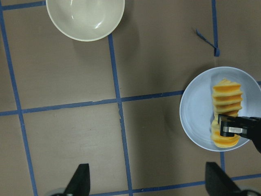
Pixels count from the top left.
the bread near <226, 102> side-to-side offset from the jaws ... 19.2 centimeters right
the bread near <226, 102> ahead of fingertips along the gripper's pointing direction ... 25.7 centimeters
